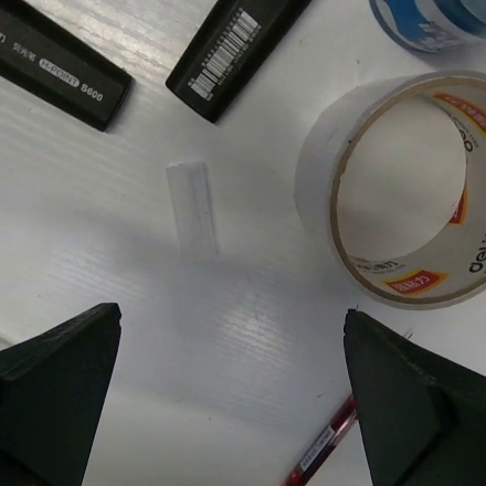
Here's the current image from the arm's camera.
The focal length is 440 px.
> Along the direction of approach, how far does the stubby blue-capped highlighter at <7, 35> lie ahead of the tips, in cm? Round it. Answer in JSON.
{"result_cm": 7}
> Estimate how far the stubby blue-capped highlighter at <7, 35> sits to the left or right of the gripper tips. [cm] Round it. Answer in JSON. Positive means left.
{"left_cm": 7}
